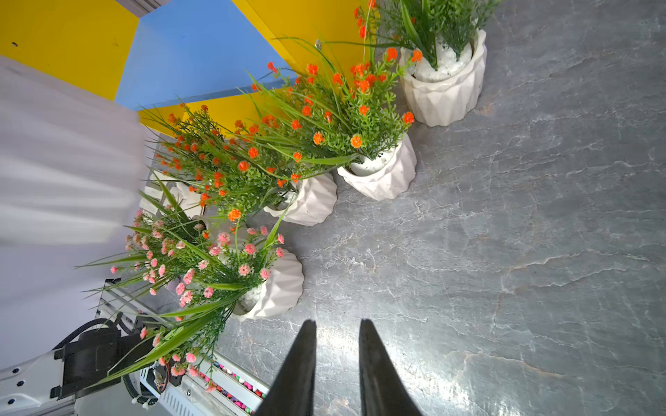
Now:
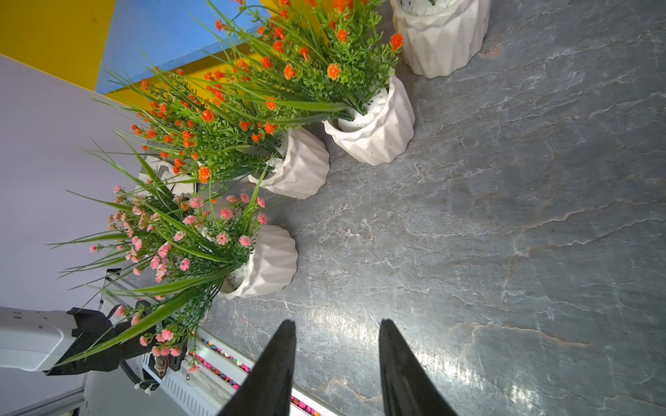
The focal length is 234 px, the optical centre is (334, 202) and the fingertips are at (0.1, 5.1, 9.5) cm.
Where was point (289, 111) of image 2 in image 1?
[314, 167]
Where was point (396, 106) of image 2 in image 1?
[402, 156]
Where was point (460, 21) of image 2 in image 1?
[459, 88]
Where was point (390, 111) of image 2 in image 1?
[397, 161]
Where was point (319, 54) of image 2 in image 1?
[341, 119]
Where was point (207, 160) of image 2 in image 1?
[236, 201]
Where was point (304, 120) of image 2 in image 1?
[325, 171]
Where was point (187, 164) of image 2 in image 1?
[212, 198]
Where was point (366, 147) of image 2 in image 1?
[373, 189]
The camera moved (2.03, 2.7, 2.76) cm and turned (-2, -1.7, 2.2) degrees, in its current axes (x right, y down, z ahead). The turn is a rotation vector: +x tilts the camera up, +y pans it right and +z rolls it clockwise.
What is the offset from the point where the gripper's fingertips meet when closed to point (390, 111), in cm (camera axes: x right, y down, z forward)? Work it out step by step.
In image 1: (397, 161)
Lens distortion: small, but non-square pixels can throw off triangulation
Depth by eye ≈ 22.0 cm
Right of the camera ≈ 5.3 cm
Down from the camera ≈ -8.0 cm
Offset = (right, down, depth) - fingertips = (5.3, -8.0, 22.0) - (0.1, 5.1, 9.5) = (5.2, -13.1, 12.5) cm
Between the fingers? no
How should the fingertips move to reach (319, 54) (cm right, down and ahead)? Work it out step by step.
In image 1: (341, 119)
Lens distortion: small
Corrected for the turn = (341, 119) rotated by (2, 1.7, -2.2) degrees = (345, 109)
Parallax in y = 109 - 54 = 55 px
Pixels from centre = 109 - 202 = -93 px
Depth = (focal length × move down - pixels from centre × move ahead) / parallax = (234 × 2.7 - (-93) × 2.76) / 55 = (631.8 - (-256.68)) / 55 = 888.48 / 55 = 16.2 cm
Right of the camera ≈ -1.0 cm
Down from the camera ≈ -9.6 cm
Offset = (right, down, depth) - fingertips = (-1.0, -9.6, 16.2) - (0.1, 5.1, 9.5) = (-1.1, -14.7, 6.7) cm
Between the fingers? no
